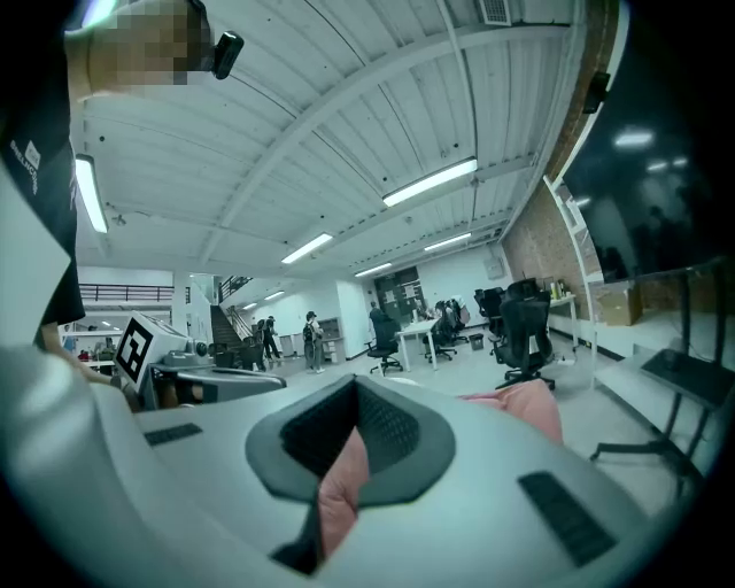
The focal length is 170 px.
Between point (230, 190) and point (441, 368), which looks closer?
point (230, 190)

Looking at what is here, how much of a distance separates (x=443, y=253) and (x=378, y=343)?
3084 millimetres

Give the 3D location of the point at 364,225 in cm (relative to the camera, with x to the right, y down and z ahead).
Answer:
(8.8, -121.2, 294.3)

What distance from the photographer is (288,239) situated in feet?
9.918

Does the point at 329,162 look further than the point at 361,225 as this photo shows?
No

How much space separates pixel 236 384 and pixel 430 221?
12.948ft

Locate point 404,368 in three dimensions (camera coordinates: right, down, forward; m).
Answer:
(0.821, 1.345, 2.958)

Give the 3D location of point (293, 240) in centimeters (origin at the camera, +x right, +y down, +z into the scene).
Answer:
(-125.5, -101.7, 309.9)

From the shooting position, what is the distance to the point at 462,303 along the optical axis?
365.2cm

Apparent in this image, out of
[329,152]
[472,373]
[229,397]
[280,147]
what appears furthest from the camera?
[472,373]

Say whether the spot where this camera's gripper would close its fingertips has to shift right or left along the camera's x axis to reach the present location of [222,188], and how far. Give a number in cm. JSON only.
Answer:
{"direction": "left", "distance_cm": 156.7}

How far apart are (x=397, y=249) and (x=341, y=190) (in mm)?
2567

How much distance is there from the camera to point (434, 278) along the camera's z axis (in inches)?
174.23

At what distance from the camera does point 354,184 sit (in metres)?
2.051

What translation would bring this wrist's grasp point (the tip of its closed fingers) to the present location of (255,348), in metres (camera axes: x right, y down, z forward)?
(-1.838, 0.914, 2.635)

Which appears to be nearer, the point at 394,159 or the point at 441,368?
the point at 394,159

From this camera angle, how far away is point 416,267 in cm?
450.8

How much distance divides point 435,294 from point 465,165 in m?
3.365

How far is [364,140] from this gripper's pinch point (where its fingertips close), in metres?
2.096

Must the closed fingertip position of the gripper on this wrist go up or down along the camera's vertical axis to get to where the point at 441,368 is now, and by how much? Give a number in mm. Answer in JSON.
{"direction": "down", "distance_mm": 1166}

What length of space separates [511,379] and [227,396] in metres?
2.479

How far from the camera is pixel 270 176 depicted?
1.601 m

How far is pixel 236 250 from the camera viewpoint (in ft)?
9.170

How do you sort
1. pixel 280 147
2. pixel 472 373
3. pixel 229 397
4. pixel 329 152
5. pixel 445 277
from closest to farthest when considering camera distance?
pixel 229 397 < pixel 280 147 < pixel 329 152 < pixel 472 373 < pixel 445 277

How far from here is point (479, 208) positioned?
3.018m

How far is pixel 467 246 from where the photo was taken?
13.916 ft

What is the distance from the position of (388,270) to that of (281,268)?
2.761 meters
